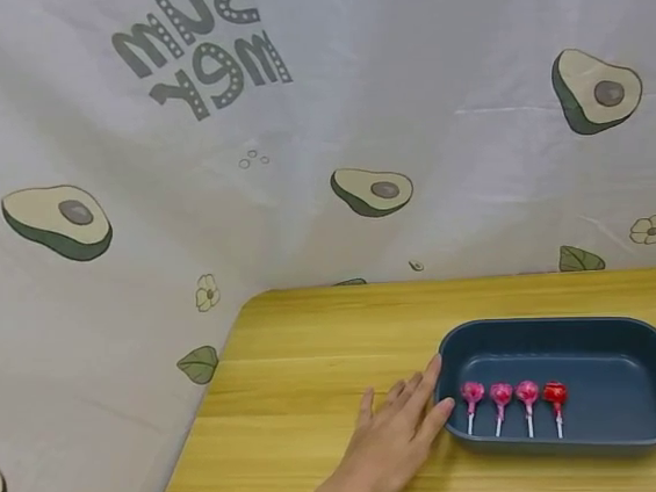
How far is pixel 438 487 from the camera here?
0.523 metres

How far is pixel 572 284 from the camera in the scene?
2.219ft

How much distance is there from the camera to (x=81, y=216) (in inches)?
21.92

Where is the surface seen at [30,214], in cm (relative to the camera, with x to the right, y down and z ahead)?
(-24.5, -2.8, 50.9)

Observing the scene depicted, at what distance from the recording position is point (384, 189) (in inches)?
25.59

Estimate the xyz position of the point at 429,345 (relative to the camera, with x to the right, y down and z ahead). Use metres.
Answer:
(0.129, 0.141, 0.672)

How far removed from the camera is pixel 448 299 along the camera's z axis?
724 mm

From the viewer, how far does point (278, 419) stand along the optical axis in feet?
2.126

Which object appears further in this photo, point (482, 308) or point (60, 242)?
point (482, 308)

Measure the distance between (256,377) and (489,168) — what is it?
41.2cm

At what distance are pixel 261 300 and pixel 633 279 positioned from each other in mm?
520

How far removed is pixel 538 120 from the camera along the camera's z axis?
547 millimetres

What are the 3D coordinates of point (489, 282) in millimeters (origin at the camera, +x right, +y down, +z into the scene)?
(225, 57, 724)

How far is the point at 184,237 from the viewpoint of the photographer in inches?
27.20

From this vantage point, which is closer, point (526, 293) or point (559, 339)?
point (559, 339)

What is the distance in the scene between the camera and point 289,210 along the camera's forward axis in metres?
0.712

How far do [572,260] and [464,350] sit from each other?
0.210m

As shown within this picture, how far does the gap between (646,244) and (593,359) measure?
0.195 meters

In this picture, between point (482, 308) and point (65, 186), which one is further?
point (482, 308)

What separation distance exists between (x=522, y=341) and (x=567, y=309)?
0.337 ft

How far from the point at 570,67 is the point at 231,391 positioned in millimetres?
572
